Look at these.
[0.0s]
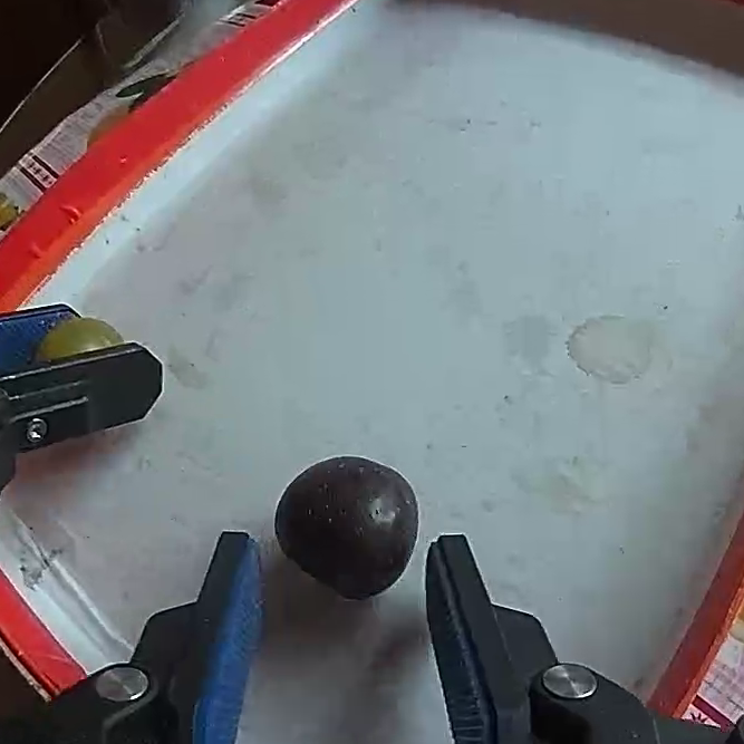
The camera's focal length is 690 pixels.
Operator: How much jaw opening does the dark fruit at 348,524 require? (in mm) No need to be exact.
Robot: 26
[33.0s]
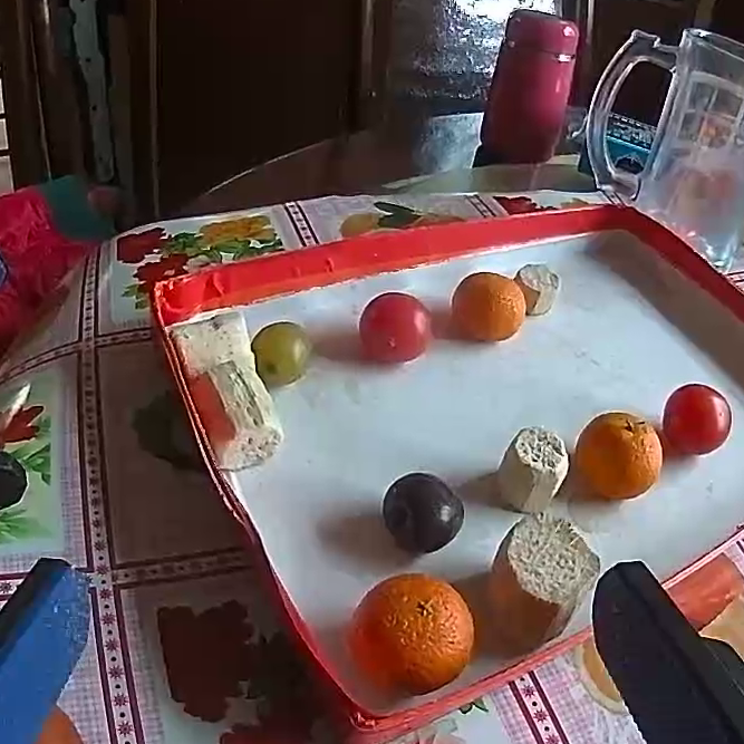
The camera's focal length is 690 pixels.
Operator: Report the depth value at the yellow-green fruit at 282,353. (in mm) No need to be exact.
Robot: 271
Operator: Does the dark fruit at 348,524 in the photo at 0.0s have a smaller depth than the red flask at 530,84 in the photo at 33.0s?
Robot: yes
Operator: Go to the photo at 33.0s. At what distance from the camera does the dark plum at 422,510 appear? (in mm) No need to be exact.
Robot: 219
